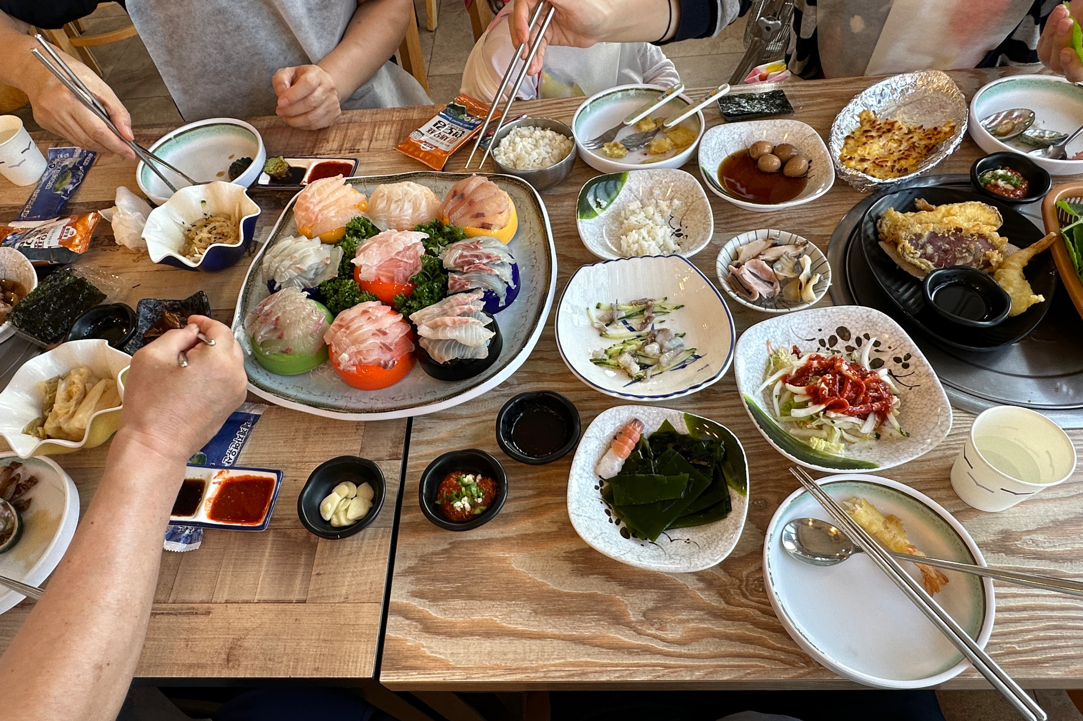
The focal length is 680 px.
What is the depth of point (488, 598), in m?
0.534
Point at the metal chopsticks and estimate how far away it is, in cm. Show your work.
Pixel: (100, 109)
Edge pixels: (35, 36), (197, 183)
Apparent span = sqrt((197 - 35)^2 + (183 - 36)^2) = 219 px
True span ≈ 23.5 cm
Distance from the camera = focal length * true span / apparent span = 680 * 23.5 / 219 = 73.0 cm
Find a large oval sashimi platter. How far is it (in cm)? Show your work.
Pixel: (417, 381)
Edge pixels: (248, 375), (556, 260)
Apparent span = sqrt((556 - 248)^2 + (375 - 260)^2) = 329 px
True span ≈ 31.8 cm
Distance from the camera = focal length * true span / apparent span = 680 * 31.8 / 329 = 65.7 cm
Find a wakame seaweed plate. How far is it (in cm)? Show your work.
Pixel: (672, 538)
Edge pixels: (572, 469), (743, 525)
Apparent span = sqrt((743 - 572)^2 + (525 - 469)^2) = 180 px
True span ≈ 14.3 cm
Distance from the camera = focal length * true span / apparent span = 680 * 14.3 / 180 = 54.0 cm
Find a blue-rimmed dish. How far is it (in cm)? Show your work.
Pixel: (685, 321)
Edge pixels: (558, 312), (735, 336)
Apparent span = sqrt((735 - 558)^2 + (336 - 312)^2) = 179 px
True span ≈ 17.3 cm
Distance from the camera = focal length * true span / apparent span = 680 * 17.3 / 179 = 65.7 cm
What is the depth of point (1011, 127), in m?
0.753
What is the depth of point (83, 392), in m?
0.628
